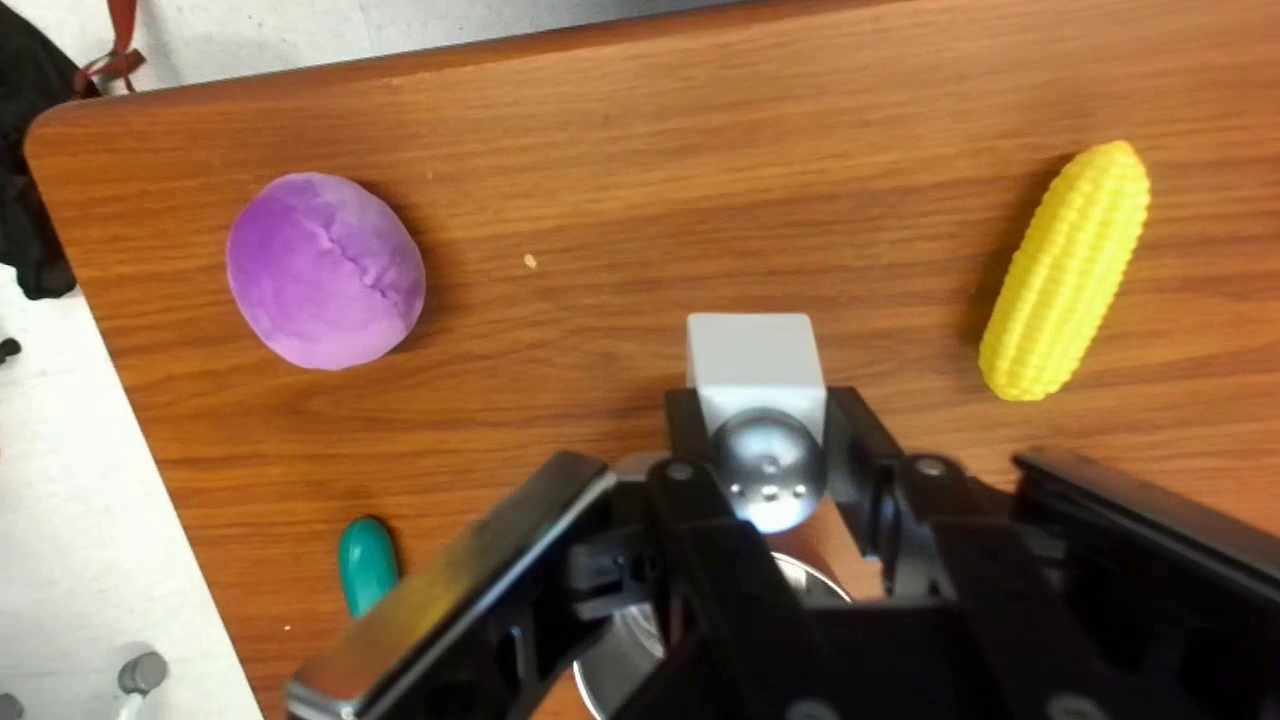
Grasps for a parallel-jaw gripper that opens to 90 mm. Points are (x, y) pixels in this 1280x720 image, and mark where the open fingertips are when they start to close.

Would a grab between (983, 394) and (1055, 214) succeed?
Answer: No

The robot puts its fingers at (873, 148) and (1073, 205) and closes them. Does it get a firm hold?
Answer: No

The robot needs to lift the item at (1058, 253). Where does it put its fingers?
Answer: [[925, 275], [1131, 287]]

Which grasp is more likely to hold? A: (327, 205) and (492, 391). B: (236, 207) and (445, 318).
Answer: B

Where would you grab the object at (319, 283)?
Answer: [[223, 226], [456, 307]]

